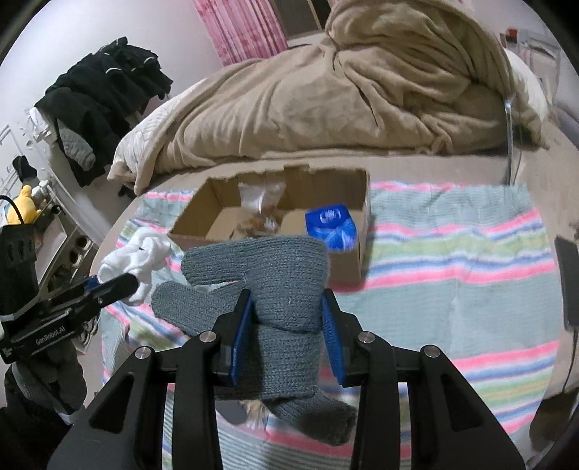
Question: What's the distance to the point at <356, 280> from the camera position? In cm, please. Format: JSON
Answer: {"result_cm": 21.3}

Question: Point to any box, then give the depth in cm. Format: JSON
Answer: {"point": [344, 268], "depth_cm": 19.9}

